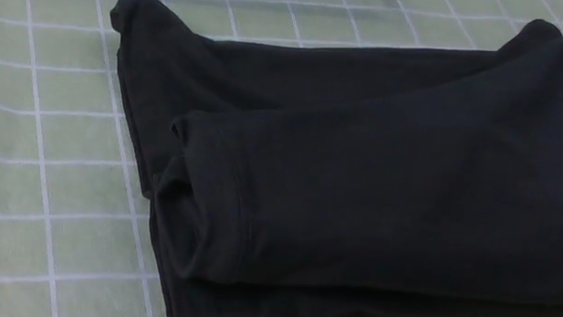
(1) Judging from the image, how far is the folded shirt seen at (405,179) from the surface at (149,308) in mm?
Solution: 150 millimetres.
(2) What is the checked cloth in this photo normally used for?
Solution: A cloth of this kind is normally used to cover a surface such as a table or a bed.
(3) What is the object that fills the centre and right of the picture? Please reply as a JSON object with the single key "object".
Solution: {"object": "black fabric garment"}
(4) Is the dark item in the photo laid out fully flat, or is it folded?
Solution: The dark item is folded over on itself.
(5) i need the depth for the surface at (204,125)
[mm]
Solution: 430 millimetres.
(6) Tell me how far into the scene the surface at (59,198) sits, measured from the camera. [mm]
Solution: 440 millimetres.
